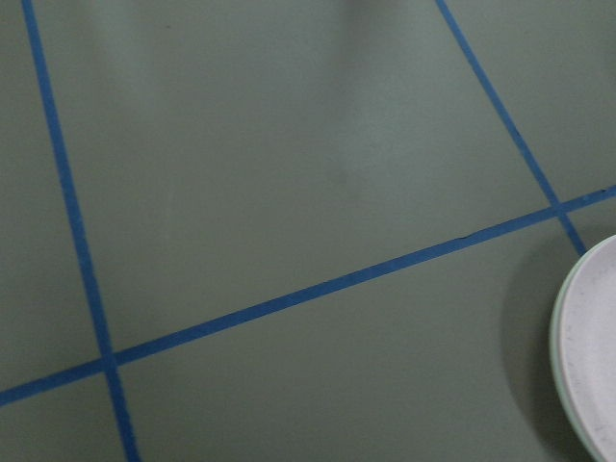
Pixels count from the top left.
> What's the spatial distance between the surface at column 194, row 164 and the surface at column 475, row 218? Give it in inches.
Looks like 9.9in.
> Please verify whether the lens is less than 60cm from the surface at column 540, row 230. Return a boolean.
true
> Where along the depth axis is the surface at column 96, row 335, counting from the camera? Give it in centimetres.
Maybe 33.8cm.
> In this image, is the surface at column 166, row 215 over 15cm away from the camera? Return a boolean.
true
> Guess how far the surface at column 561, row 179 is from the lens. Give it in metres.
0.414m, roughly.
